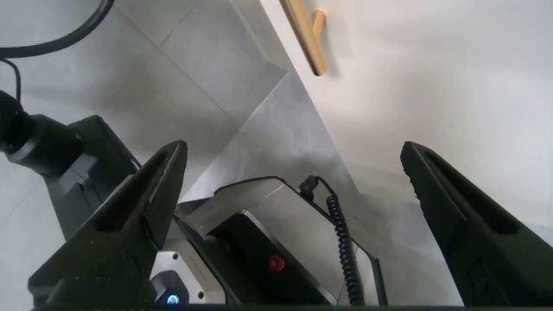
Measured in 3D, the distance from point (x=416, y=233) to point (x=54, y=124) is 722 mm.
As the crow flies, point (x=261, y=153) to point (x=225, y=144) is 135 mm.
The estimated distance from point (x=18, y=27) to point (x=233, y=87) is 498 mm.
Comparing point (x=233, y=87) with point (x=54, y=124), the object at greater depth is point (x=233, y=87).
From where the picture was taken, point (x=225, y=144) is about 938 mm away.
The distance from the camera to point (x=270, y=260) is 532 mm.
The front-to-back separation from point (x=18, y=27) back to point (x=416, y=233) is 135 mm.
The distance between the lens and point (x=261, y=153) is 883 mm.
